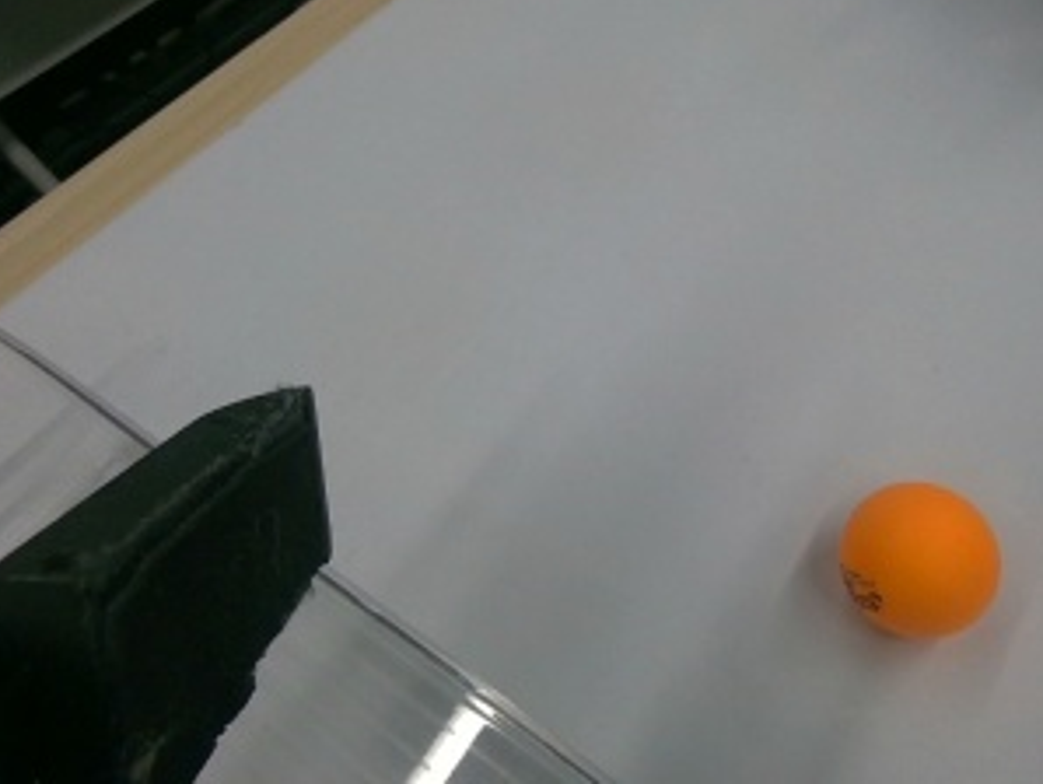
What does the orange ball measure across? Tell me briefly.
Side to side, the width of the orange ball is about 38 millimetres.
